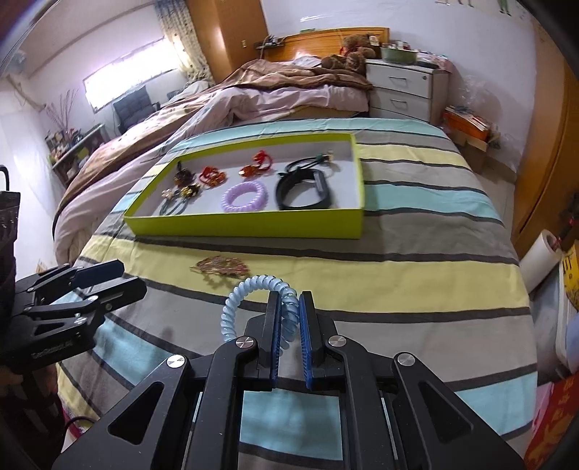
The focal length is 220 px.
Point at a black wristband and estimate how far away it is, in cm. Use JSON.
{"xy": [300, 175], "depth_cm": 23.6}
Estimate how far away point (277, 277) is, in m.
0.174
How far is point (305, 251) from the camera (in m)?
0.185
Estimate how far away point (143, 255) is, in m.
0.220
